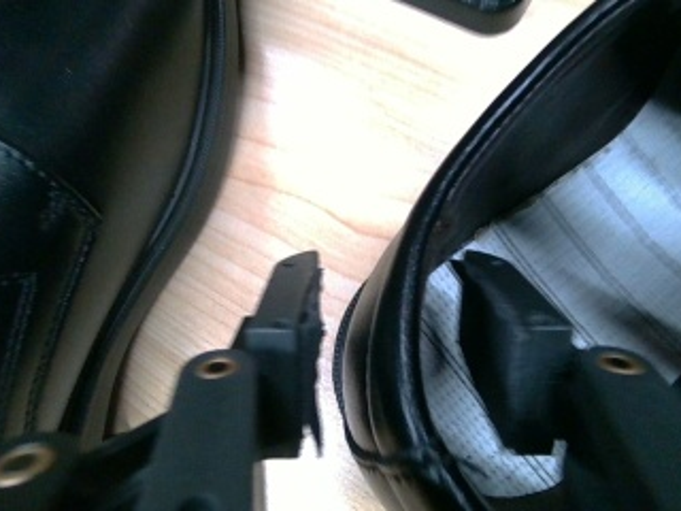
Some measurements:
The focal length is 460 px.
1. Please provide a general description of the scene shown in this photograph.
Two dark, shoe-like items with black piping and brownish sides rest on a pale surface with a wood-grain pattern. The black fingers of a gripper are positioned on either side of the rim of the right-hand item, whose interior has a striped grey lining. Part of another dark object is visible at the top edge.
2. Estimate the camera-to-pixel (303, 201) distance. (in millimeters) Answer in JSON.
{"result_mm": 166}
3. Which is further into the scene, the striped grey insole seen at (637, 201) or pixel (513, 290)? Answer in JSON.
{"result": "striped grey insole seen at (637, 201)"}
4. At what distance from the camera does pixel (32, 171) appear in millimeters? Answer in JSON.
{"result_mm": 105}
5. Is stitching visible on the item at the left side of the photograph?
Yes, lines of stitching are visible on its dark surface.
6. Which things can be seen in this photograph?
Two dark shoe-like items, black gripper fingers, a pale wood-grain surface and part of a dark object at the top edge are visible.
